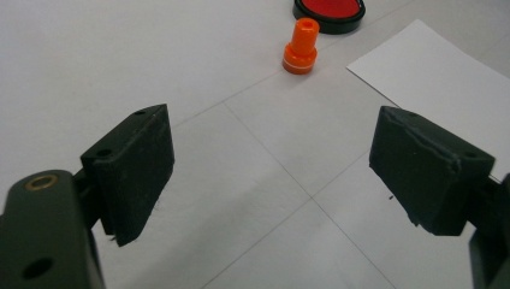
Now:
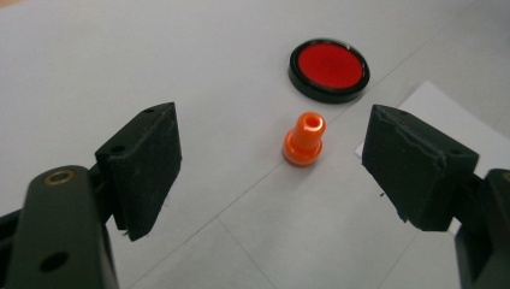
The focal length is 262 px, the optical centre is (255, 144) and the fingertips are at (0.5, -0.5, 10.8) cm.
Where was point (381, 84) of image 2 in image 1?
[377, 23]
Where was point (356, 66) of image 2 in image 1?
[353, 1]
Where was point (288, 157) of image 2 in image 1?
[286, 63]
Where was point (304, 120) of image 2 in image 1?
[301, 24]
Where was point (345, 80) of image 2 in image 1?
[343, 11]
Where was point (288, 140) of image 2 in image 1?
[287, 48]
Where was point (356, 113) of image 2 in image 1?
[351, 43]
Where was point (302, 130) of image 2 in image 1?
[299, 31]
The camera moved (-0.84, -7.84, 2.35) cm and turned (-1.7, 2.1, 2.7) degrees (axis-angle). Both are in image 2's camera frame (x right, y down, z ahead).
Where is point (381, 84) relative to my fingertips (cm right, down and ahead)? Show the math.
In image 1: (377, 23)
Lens distortion: small
With the camera's turn undone = (377, 23) rotated by (1.7, -2.1, -2.7) degrees = (361, 10)
Parallax in y = 10 - 84 = -74 px
Pixels from centre = 10 - 144 = -134 px
Depth = (focal length * move down - pixels from centre * move ahead) / parallax = (262 * (-7.84) - (-134) * 2.35) / (-74) = (-2054.08 - (-314.9)) / (-74) = -1739.18 / (-74) = 23.5 cm
Right of the camera ≈ 11.5 cm
Down from the camera ≈ -5.4 cm
From the fingertips = (right, down, depth) - fingertips = (11.5, -5.4, 23.5) - (0.5, -0.5, 10.8) = (11.0, -4.9, 12.7) cm
Between the fingers? no
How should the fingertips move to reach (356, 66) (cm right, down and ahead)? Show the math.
In image 1: (353, 1)
Lens distortion: small
With the camera's turn undone = (353, 1) rotated by (1.7, -2.1, -2.7) degrees = (337, -12)
Parallax in y = -12 - 66 = -78 px
Pixels from centre = -12 - 144 = -156 px
Depth = (focal length * move down - pixels from centre * move ahead) / parallax = (262 * (-7.84) - (-156) * 2.35) / (-78) = (-2054.08 - (-366.6)) / (-78) = -1687.48 / (-78) = 21.6 cm
Right of the camera = (x - centre x) * depth / focal length = (356 - 255) * 21.6 / 262 = 8.3 cm
Down from the camera = (y - centre y) * depth / focal length = (66 - 144) * 21.6 / 262 = -6.4 cm
From the fingertips = (right, down, depth) - fingertips = (8.3, -6.4, 21.6) - (0.5, -0.5, 10.8) = (7.8, -5.9, 10.8) cm
Between the fingers? no
